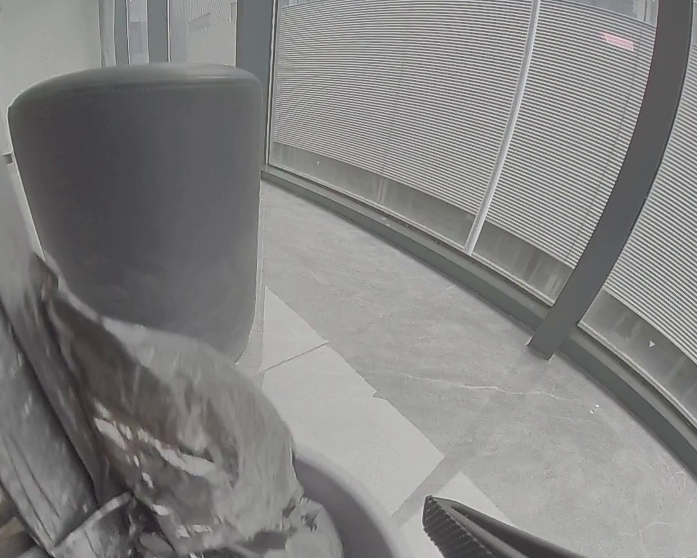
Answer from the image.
Q1. I want to know how far the spot at pixel (493, 313) is from the camera.
Options: 356.1 cm | 176.4 cm | 87.4 cm | 43.3 cm
A1. 87.4 cm

Q2. The spot at pixel (526, 359) is how far from the camera?
Options: 73.1 cm | 133.1 cm
A2. 73.1 cm

Q3. Please tell me the depth of the spot at pixel (314, 231) as seen from the camera.
Options: 1168.1 cm | 112.1 cm | 244.8 cm | 534.7 cm
A3. 112.1 cm

Q4. Say whether the spot at pixel (456, 147) sits closer to the lens than the spot at pixel (389, 500) does.
Options: No | Yes
A4. No

Q5. I'd like to know which is nearer the camera: the spot at pixel (431, 378) or the spot at pixel (558, 274).
Options: the spot at pixel (431, 378) | the spot at pixel (558, 274)
A5. the spot at pixel (431, 378)

Q6. Judging from the image, how far is the spot at pixel (389, 500) from the spot at pixel (526, 359)?
Options: 51.6 cm | 14.6 cm | 27.5 cm | 96.8 cm
A6. 51.6 cm

Q7. How far apart, point to point, are the spot at pixel (314, 231) and the spot at pixel (431, 378)?
Options: 39.0 cm | 22.4 cm | 67.9 cm
A7. 67.9 cm

Q8. what is distance between the spot at pixel (493, 313) and the spot at pixel (558, 274)
Options: 20.7 cm | 12.3 cm
A8. 20.7 cm

